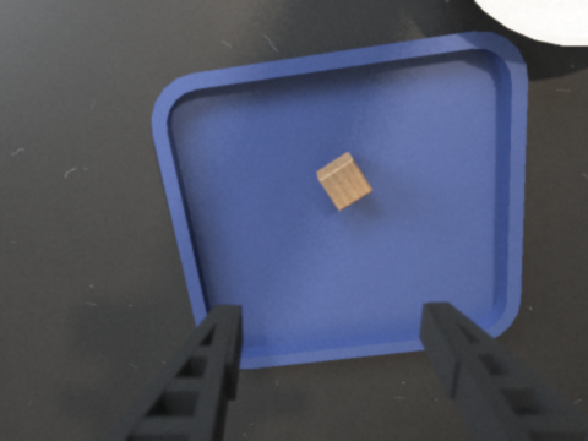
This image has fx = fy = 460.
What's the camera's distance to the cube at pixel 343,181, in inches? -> 9.1 in
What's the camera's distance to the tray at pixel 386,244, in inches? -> 10.4 in
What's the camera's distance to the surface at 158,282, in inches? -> 10.7 in
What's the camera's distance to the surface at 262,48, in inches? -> 9.1 in
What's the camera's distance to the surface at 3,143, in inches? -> 9.6 in
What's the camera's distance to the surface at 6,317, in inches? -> 11.0 in
